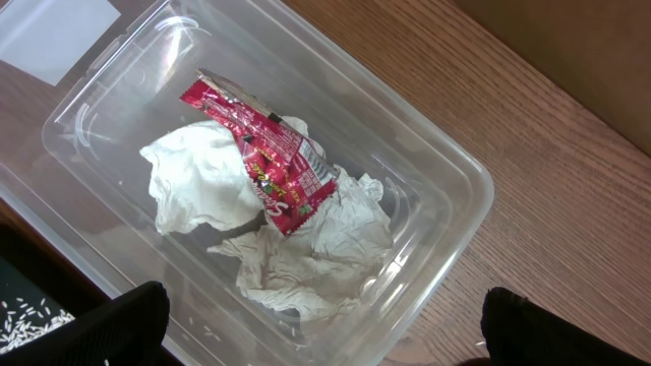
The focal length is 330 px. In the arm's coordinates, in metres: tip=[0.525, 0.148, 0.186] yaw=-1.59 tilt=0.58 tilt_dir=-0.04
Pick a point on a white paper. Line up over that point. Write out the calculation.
White paper: pixel (51, 28)
Spot straight below the gripper: (321, 253)
Offset right in the picture ≈ -0.201 m
Offset up in the picture ≈ 0.163 m
Picture right, in the arm's axes = (cos(yaw), sin(yaw)) = (cos(-1.59), sin(-1.59)) = (-0.019, -1.000)
Picture up, in the arm's axes = (-sin(yaw), cos(yaw)) = (1.000, -0.019)
Move = offset right × picture right + offset up × picture up = -0.201 × (-0.019, -1.000) + 0.163 × (1.000, -0.019) = (0.167, 0.198) m
Target = tip + move = (0.525, 0.148) + (0.167, 0.198) = (0.692, 0.346) m
Distance to move = √(0.167² + 0.198²) = 0.259 m
Lined up to begin with (within 0.02 m)? 0.259 ≥ 0.02, so no
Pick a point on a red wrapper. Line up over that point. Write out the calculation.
Red wrapper: pixel (292, 176)
Spot straight below the gripper: (321, 253)
Offset right in the picture ≈ -0.022 m
Offset up in the picture ≈ 0.058 m
Picture right, in the arm's axes = (cos(yaw), sin(yaw)) = (cos(-1.59), sin(-1.59)) = (-0.019, -1.000)
Picture up, in the arm's axes = (-sin(yaw), cos(yaw)) = (1.000, -0.019)
Move = offset right × picture right + offset up × picture up = -0.022 × (-0.019, -1.000) + 0.058 × (1.000, -0.019) = (0.058, 0.021) m
Target = tip + move = (0.525, 0.148) + (0.058, 0.021) = (0.583, 0.169) m
Distance to move = √(0.058² + 0.021²) = 0.062 m
Lined up to begin with (within 0.02 m)? 0.062 ≥ 0.02, so no
